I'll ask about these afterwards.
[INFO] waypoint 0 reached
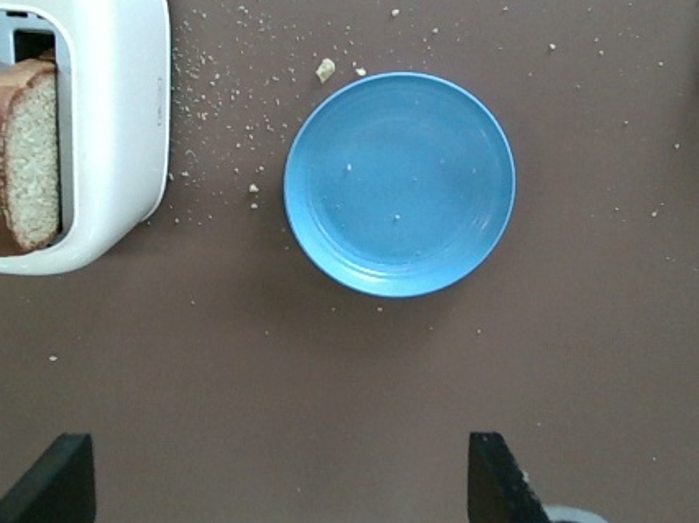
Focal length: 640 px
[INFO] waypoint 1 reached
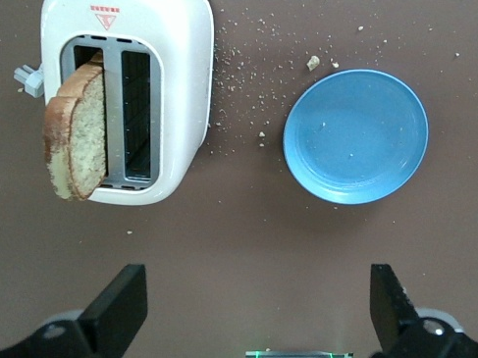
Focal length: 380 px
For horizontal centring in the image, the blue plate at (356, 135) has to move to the left.
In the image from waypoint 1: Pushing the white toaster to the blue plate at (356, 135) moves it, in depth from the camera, farther
